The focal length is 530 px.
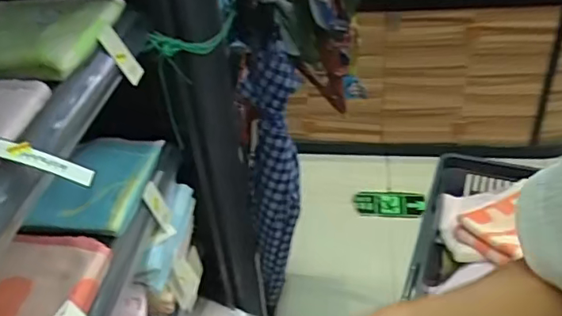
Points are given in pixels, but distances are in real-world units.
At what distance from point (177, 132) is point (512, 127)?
75.30 inches

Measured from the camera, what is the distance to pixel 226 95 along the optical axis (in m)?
1.02

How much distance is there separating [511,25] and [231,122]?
1374 mm

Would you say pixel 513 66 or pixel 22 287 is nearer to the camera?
pixel 22 287

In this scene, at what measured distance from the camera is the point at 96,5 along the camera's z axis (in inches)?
26.62

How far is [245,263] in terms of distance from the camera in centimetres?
122.7

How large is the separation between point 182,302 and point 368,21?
1476 mm

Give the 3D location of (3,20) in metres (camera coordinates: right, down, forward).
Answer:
(-0.354, -0.175, 0.657)

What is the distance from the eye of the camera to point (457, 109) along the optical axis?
94.06 inches

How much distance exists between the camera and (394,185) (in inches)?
94.43

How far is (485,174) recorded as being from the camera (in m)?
1.21

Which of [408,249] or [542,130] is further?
[542,130]

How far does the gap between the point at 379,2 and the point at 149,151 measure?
1.39 metres

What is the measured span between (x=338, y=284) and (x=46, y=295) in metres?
1.45

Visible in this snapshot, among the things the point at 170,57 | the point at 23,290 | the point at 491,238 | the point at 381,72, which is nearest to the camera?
the point at 23,290

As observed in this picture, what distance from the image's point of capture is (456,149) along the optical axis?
100.60 inches

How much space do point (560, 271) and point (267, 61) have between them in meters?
0.65

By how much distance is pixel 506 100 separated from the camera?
2.28 m

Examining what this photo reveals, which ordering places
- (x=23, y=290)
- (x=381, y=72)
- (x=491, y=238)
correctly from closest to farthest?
(x=23, y=290) < (x=491, y=238) < (x=381, y=72)

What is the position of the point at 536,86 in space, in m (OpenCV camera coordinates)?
(1.035, -0.293, 2.216)

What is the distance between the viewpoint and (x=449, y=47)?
2134mm

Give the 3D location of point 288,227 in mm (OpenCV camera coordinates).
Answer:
(14, 155, 1204)

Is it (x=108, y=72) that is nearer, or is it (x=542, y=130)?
(x=108, y=72)
